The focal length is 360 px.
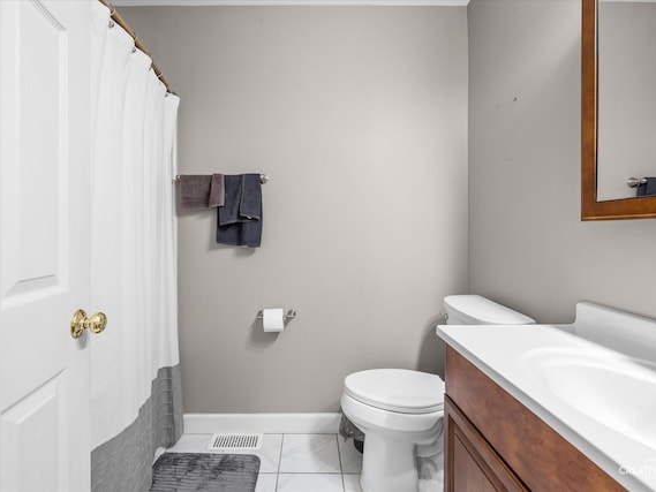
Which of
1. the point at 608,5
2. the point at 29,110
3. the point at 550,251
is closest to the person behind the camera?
the point at 29,110

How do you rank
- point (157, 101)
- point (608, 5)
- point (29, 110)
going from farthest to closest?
point (157, 101)
point (608, 5)
point (29, 110)

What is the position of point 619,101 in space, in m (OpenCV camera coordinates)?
(0.79, -0.39, 0.96)

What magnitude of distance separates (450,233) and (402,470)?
1.22 meters

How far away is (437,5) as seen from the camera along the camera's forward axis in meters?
2.02

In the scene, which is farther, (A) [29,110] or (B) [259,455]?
(B) [259,455]

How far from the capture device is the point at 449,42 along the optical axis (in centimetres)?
203

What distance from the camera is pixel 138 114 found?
1546 mm

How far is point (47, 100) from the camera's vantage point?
0.78 metres

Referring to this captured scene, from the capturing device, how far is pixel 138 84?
1.55 meters

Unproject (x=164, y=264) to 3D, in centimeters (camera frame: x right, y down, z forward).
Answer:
(-83, 9, 186)

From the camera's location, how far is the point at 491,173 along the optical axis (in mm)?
1769

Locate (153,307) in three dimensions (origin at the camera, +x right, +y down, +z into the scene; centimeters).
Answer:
(-81, 29, 172)

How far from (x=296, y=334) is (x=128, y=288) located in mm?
942

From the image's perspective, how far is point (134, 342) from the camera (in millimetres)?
1463

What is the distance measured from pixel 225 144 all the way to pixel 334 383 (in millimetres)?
1486

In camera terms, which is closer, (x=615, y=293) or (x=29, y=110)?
(x=29, y=110)

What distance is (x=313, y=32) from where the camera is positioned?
6.67 feet

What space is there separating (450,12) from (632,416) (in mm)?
2117

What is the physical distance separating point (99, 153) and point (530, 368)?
1.46 metres

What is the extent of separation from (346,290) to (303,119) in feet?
3.29

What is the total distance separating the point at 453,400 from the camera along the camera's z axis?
1.03m

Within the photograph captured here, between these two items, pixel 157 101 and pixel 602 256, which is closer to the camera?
pixel 602 256
